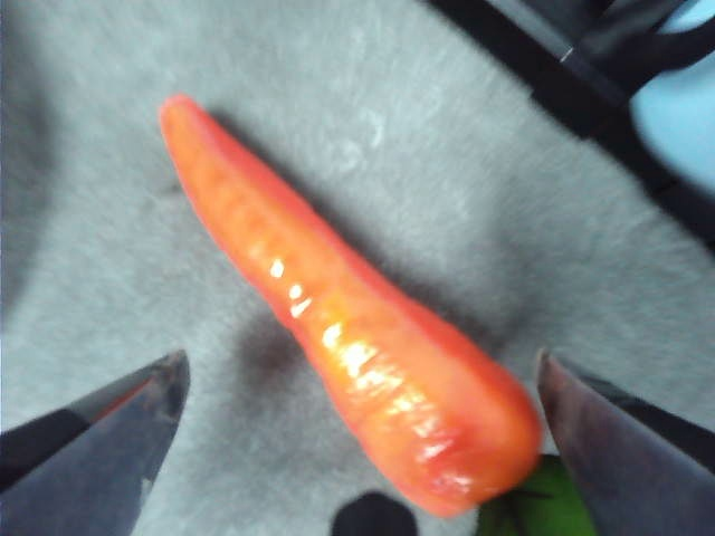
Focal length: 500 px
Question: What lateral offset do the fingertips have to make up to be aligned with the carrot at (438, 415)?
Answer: 0.017 meters right

